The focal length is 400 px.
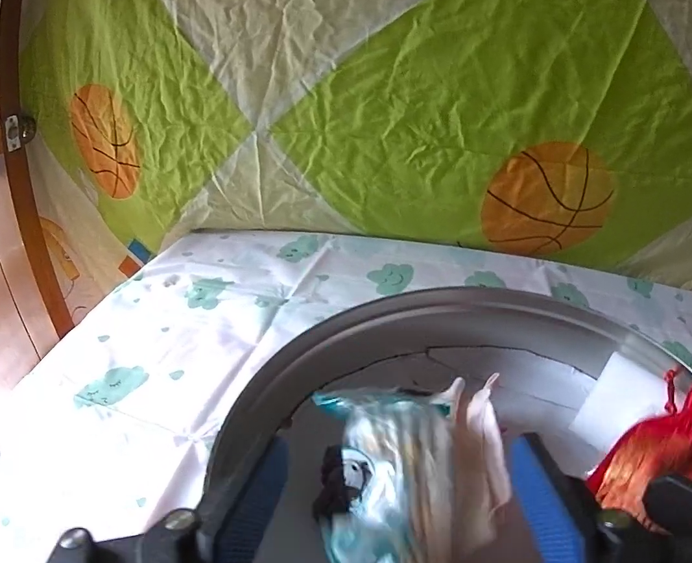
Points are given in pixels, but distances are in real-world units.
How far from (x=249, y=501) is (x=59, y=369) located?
0.298 m

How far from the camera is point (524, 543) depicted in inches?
5.75

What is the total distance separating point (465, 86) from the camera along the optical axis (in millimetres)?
338

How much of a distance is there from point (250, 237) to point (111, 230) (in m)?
0.266

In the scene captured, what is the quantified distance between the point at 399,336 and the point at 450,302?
4.0 centimetres

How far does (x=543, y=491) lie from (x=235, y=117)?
1.432 feet

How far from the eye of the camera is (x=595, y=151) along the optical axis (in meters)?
0.333

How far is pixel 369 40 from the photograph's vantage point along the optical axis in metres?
0.336

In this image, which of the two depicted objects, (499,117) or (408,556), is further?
(499,117)

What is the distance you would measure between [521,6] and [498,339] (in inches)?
12.27

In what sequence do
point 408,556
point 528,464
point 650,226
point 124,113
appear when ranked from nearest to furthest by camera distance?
point 528,464 → point 408,556 → point 650,226 → point 124,113

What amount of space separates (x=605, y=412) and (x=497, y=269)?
0.826 feet

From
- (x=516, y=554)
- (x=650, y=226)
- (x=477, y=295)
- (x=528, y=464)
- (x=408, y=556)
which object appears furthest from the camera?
(x=650, y=226)

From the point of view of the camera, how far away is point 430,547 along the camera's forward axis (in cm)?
11.5

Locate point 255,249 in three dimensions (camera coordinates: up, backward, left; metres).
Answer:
(0.039, -0.462, 0.107)

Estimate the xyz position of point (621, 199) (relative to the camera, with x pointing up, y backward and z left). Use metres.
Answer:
(0.102, -0.353, -0.296)

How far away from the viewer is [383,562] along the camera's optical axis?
11.2cm

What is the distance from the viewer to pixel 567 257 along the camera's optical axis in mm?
419

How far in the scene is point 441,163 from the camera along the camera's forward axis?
38.7cm

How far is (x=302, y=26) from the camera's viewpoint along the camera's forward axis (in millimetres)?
339

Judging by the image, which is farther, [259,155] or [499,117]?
[259,155]

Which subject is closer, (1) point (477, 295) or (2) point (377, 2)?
(1) point (477, 295)

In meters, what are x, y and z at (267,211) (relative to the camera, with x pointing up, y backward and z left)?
(0.086, -0.471, 0.096)
